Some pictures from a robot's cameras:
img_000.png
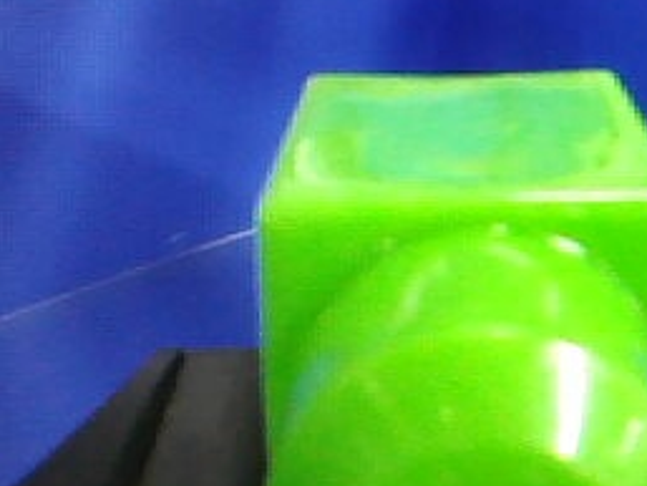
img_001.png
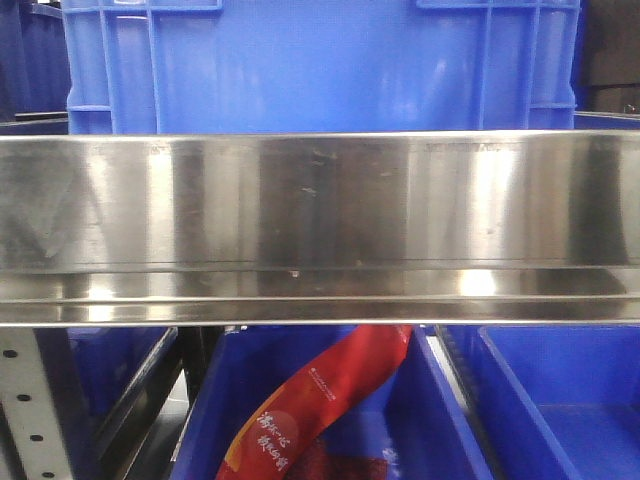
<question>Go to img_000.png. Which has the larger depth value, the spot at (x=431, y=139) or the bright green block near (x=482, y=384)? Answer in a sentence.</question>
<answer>Of the spot at (x=431, y=139) and the bright green block near (x=482, y=384), the camera is farther from the spot at (x=431, y=139).</answer>
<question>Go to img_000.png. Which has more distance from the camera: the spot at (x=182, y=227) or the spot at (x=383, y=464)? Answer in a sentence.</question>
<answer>Of the spot at (x=383, y=464) and the spot at (x=182, y=227), the one sitting further away is the spot at (x=182, y=227).</answer>
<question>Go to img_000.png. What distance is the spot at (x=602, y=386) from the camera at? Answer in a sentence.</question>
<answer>In camera coordinates, the spot at (x=602, y=386) has a depth of 7.8 cm.</answer>
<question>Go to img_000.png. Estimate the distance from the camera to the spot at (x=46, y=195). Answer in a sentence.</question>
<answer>By my estimate, the spot at (x=46, y=195) is 56.4 cm from the camera.</answer>
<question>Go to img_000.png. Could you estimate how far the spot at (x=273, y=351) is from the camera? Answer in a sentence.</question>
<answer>The estimated depth of the spot at (x=273, y=351) from the camera is 9.5 cm.</answer>
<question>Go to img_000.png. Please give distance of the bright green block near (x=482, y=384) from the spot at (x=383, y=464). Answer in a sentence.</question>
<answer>Between the bright green block near (x=482, y=384) and the spot at (x=383, y=464), the distance is 0.8 cm.</answer>
